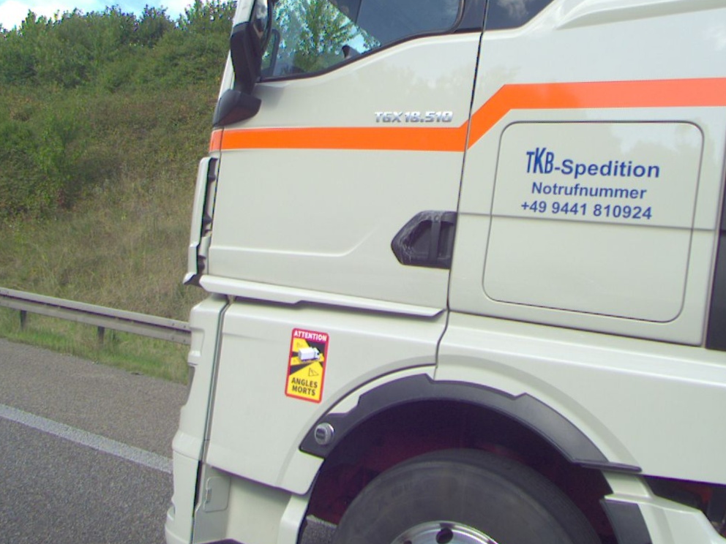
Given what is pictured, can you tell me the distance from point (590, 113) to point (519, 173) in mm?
274

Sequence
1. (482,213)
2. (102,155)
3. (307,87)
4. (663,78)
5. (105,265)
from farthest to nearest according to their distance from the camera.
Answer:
(102,155), (105,265), (307,87), (482,213), (663,78)

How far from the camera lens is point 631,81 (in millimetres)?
2217

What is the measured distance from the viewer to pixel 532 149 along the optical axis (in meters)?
2.35

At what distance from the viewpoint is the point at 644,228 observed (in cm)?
216

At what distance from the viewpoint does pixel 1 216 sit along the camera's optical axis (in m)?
21.3

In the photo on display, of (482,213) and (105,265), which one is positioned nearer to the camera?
(482,213)

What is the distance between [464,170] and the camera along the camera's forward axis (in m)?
2.45

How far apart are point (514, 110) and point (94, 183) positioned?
22.3m

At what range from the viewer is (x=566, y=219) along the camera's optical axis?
226 cm

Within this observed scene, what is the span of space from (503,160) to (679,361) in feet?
2.62

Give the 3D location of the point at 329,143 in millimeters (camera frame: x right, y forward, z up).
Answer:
(-125, 2712, 463)

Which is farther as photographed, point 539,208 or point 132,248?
point 132,248

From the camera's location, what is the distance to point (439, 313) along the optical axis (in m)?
2.47

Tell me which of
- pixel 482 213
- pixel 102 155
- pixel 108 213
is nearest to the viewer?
pixel 482 213

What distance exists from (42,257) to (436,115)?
18033 millimetres

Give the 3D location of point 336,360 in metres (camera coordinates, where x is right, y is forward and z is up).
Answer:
(-0.10, 2.59, -0.31)

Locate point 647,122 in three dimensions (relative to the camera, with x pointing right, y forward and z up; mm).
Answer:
(842, 2191, 427)

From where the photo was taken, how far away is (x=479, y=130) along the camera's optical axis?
7.98 ft

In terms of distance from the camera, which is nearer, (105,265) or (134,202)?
(105,265)

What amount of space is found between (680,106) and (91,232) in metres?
19.2

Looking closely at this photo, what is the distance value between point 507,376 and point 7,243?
65.1 feet

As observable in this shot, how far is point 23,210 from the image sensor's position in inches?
838
